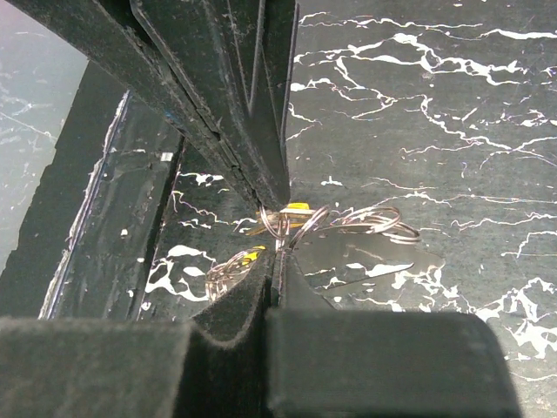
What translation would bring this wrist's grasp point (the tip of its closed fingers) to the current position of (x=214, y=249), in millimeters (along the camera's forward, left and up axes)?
(145, 48, -12)

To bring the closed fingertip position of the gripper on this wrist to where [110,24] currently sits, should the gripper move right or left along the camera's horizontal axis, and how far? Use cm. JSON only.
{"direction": "left", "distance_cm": 4.0}

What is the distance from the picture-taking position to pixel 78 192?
334mm

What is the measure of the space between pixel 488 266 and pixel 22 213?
0.38m

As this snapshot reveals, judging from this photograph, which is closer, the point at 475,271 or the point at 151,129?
the point at 475,271

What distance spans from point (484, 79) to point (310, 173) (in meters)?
0.17

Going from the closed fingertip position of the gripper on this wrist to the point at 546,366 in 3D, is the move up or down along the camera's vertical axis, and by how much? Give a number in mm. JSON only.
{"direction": "down", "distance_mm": 80}

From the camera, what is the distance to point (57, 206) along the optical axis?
1.090ft

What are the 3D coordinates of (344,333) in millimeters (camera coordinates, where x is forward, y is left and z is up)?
(32, -6, -11)

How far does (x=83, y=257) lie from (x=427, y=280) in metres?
0.27

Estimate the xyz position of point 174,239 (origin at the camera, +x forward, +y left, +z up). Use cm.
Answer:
(30.3, 8.2, -2.5)

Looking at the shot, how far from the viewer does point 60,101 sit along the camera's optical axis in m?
0.38

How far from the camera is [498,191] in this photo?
0.27 metres

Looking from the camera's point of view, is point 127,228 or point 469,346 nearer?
point 469,346

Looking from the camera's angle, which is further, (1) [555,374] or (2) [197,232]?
(2) [197,232]

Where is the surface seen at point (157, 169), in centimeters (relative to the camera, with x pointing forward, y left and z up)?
(33.5, 10.5, 3.4)

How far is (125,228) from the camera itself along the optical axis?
31.8 cm

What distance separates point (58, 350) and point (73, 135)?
0.38 metres

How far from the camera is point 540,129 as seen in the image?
28.7 cm

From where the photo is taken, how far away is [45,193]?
1.116 feet

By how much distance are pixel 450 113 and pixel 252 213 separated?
18.2cm

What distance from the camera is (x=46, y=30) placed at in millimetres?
430

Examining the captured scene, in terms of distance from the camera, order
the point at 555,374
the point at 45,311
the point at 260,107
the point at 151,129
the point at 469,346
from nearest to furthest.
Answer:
the point at 469,346 → the point at 260,107 → the point at 555,374 → the point at 45,311 → the point at 151,129

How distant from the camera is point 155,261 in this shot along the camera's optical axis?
0.30 metres

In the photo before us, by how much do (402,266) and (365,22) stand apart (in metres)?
0.24

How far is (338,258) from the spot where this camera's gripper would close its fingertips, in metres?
0.14

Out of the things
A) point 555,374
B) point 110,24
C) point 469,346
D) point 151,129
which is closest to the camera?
point 469,346
